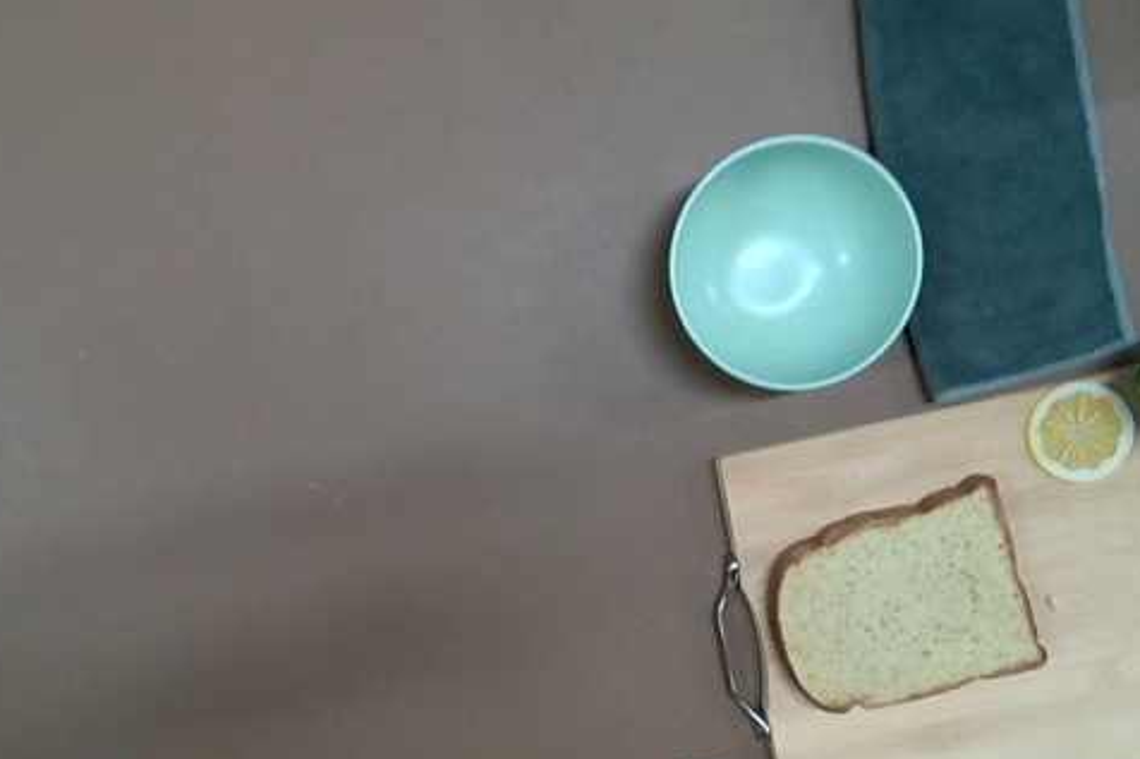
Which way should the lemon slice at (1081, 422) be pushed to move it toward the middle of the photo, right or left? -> left
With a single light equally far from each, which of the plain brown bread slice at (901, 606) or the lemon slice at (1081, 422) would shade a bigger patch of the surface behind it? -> the plain brown bread slice
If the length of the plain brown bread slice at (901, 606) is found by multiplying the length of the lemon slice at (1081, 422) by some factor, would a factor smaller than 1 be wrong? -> yes
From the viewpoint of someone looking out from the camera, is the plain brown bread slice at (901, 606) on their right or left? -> right
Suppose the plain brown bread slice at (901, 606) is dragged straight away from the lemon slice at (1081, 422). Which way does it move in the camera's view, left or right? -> left
